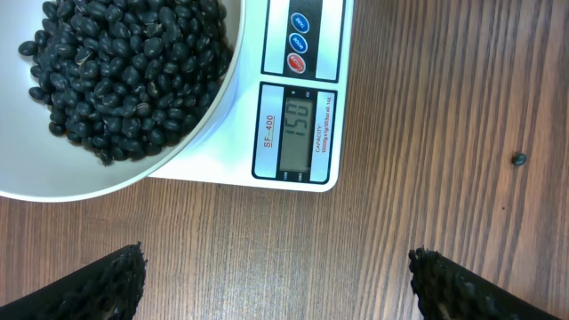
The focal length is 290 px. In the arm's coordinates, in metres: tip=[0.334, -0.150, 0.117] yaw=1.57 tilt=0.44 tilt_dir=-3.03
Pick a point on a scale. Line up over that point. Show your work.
Scale: pixel (271, 148)
Spot straight below the gripper: (293, 202)
Error right in the picture ≈ -0.015 m
Error up in the picture ≈ 0.041 m
Picture right, in the arm's axes = (cos(yaw), sin(yaw)) = (cos(1.57), sin(1.57)) = (0.001, 1.000)
Picture up, in the arm's axes = (-sin(yaw), cos(yaw)) = (-1.000, 0.001)
Move = error right * picture right + error up * picture up = -0.015 * (0.001, 1.000) + 0.041 * (-1.000, 0.001) = (-0.041, -0.015) m
New position = tip + move = (0.334, -0.150) + (-0.041, -0.015) = (0.293, -0.165) m
Length of the move = sqrt((-0.041)^2 + (-0.015)^2) = 0.044 m
Already lined up (within 0.02 m)? 0.044 >= 0.02, so no
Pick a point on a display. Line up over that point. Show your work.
Display: pixel (295, 146)
Spot straight below the gripper: (293, 202)
Error right in the picture ≈ 0.001 m
Error up in the picture ≈ 0.042 m
Picture right, in the arm's axes = (cos(yaw), sin(yaw)) = (cos(1.57), sin(1.57)) = (0.001, 1.000)
Picture up, in the arm's axes = (-sin(yaw), cos(yaw)) = (-1.000, 0.001)
Move = error right * picture right + error up * picture up = 0.001 * (0.001, 1.000) + 0.042 * (-1.000, 0.001) = (-0.042, 0.001) m
New position = tip + move = (0.334, -0.150) + (-0.042, 0.001) = (0.292, -0.149) m
Length of the move = sqrt((-0.042)^2 + 0.001^2) = 0.042 m
Already lined up (within 0.02 m)? 0.042 >= 0.02, so no
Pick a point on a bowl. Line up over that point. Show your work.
Bowl: pixel (52, 172)
Spot straight below the gripper: (293, 202)
Error right in the picture ≈ -0.125 m
Error up in the picture ≈ 0.025 m
Picture right, in the arm's axes = (cos(yaw), sin(yaw)) = (cos(1.57), sin(1.57)) = (0.001, 1.000)
Picture up, in the arm's axes = (-sin(yaw), cos(yaw)) = (-1.000, 0.001)
Move = error right * picture right + error up * picture up = -0.125 * (0.001, 1.000) + 0.025 * (-1.000, 0.001) = (-0.025, -0.125) m
New position = tip + move = (0.334, -0.150) + (-0.025, -0.125) = (0.309, -0.275) m
Length of the move = sqrt((-0.025)^2 + (-0.125)^2) = 0.127 m
Already lined up (within 0.02 m)? 0.127 >= 0.02, so no
